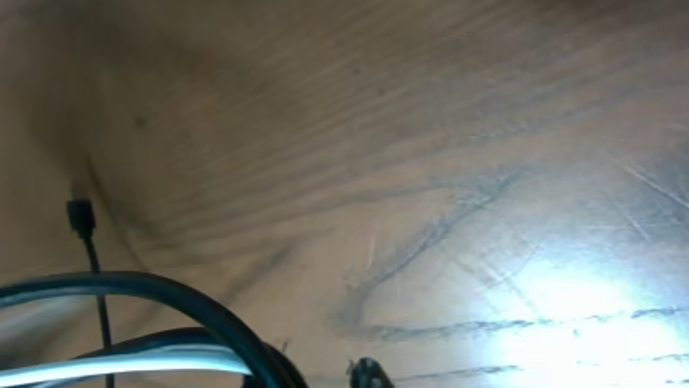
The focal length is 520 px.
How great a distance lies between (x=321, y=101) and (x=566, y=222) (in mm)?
113

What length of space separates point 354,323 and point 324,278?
0.026 meters

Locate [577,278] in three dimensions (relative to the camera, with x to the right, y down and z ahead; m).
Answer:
(0.089, 0.033, 0.203)

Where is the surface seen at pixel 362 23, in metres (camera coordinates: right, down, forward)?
(0.007, -0.070, 0.218)

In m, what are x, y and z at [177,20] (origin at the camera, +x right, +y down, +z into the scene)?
(-0.084, -0.087, 0.259)

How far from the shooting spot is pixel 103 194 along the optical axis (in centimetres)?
31.3

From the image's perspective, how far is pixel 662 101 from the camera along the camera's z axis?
0.179 metres

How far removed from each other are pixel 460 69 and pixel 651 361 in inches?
5.18

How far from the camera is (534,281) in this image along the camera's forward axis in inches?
8.30

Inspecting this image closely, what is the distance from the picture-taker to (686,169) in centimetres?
18.0

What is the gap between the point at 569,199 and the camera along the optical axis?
199 mm

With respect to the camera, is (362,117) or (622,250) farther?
(362,117)

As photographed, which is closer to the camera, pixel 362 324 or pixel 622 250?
pixel 622 250

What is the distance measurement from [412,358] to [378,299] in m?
0.032

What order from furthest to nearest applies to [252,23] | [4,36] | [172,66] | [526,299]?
[4,36], [172,66], [252,23], [526,299]

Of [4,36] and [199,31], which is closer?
[199,31]

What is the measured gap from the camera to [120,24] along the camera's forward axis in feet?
0.909

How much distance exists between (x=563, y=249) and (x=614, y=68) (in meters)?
0.068

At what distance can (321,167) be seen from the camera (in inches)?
9.54

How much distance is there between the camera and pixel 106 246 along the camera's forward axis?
32.2cm

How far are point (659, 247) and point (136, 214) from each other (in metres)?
0.262

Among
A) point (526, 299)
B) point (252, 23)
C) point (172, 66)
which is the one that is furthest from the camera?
point (172, 66)

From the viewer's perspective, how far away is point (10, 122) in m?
0.339
